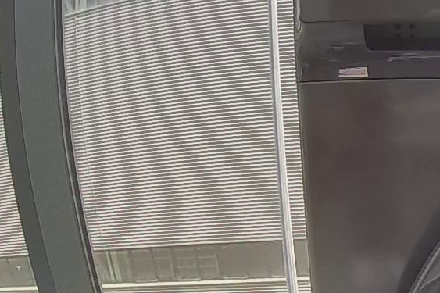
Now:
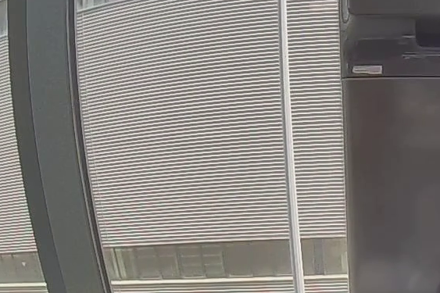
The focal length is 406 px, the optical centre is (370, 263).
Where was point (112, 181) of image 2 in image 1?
[105, 183]
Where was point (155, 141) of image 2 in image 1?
[141, 144]
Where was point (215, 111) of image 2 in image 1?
[200, 114]
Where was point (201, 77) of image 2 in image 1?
[186, 81]
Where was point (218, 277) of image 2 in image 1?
[205, 277]
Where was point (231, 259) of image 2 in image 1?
[218, 259]
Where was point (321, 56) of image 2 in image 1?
hidden
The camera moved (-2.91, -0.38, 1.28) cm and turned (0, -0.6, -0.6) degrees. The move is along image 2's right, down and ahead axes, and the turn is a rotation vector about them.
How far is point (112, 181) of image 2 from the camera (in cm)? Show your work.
Match in image 1: (105, 183)
Lens distortion: too large to triangulate
Depth ~ 91.1 cm
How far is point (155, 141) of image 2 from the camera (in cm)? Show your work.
Match in image 1: (141, 144)
Lens distortion: too large to triangulate
Depth ~ 88.5 cm
